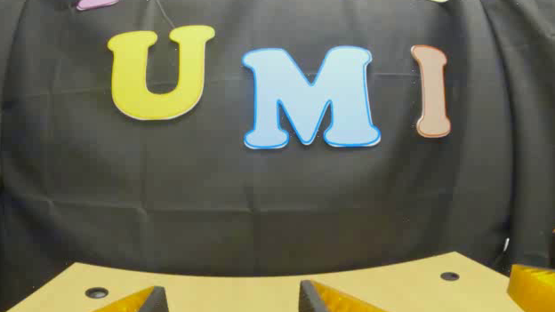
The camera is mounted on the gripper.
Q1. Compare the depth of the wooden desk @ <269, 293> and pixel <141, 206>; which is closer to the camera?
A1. the wooden desk @ <269, 293>

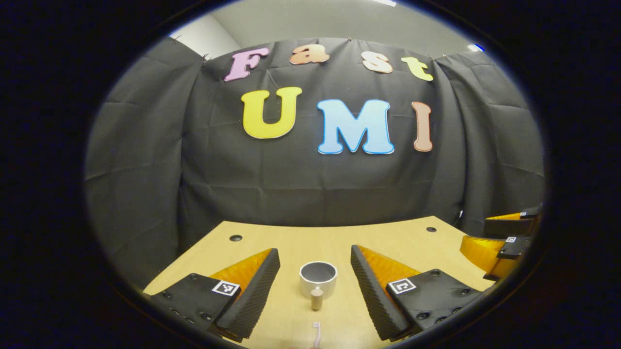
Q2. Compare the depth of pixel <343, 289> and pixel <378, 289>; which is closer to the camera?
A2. pixel <378, 289>

